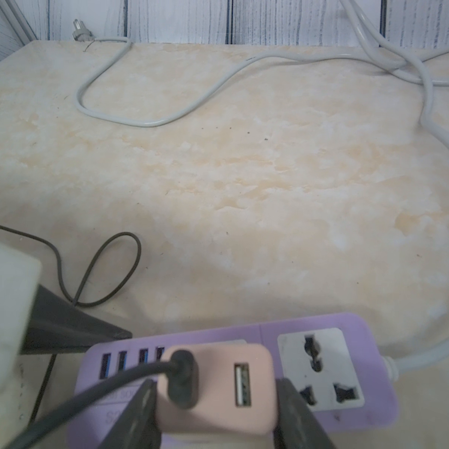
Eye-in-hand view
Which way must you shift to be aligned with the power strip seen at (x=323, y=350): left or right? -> right
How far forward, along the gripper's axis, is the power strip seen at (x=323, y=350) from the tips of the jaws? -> 2.0 cm
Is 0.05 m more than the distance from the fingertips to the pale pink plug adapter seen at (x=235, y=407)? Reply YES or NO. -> YES
